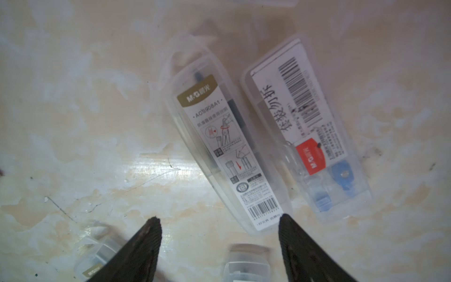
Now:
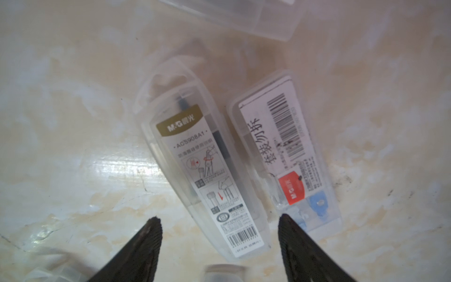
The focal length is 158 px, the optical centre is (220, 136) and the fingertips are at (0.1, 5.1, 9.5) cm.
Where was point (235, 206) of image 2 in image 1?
[254, 176]
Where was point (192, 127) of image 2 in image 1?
[208, 96]
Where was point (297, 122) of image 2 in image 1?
[311, 85]
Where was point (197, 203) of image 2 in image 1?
[216, 172]
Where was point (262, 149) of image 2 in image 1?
[277, 116]
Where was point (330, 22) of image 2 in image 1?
out of view
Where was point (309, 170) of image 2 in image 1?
[328, 136]
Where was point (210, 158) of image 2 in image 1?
[227, 126]
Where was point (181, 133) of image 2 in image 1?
[199, 103]
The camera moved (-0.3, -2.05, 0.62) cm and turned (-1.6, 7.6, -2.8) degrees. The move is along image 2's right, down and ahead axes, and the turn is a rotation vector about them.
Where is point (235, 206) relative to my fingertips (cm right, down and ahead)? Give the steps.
Match in image 1: (254, 176)
Lens distortion: small
Corrected for the turn = (254, 176) rotated by (1.6, -7.6, 2.8) degrees = (231, 172)
Shift in y = 172 - 206 = -34 px
Pixels from centre = 172 - 136 = 36 px
Depth = (focal length * move down - pixels from centre * move ahead) / shift = (158 * (-2.05) - 36 * 0.62) / (-34) = (-323.9 - 22.32) / (-34) = -346.22 / (-34) = 10.2 cm
Right of the camera: about 1.0 cm
Down from the camera: about 4.2 cm
From the fingertips = (right, down, depth) - fingertips = (1.0, 4.2, 10.2) - (0.1, 5.1, 9.5) = (0.9, -0.9, 0.7) cm
Would the fingertips close on that exact spot? maybe
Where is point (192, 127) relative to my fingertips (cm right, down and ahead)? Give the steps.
Match in image 1: (208, 96)
Lens distortion: small, but non-square pixels can throw off triangulation
Depth by eye: about 8.6 cm
Right of the camera = (x - centre x) * depth / focal length = (192 - 220) * 8.6 / 158 = -1.5 cm
Down from the camera = (y - centre y) * depth / focal length = (127 - 136) * 8.6 / 158 = -0.5 cm
From the fingertips = (right, down, depth) - fingertips = (-1.5, -0.5, 8.6) - (0.1, 5.1, 9.5) = (-1.6, -5.6, -0.9) cm
Would the fingertips close on that exact spot? no
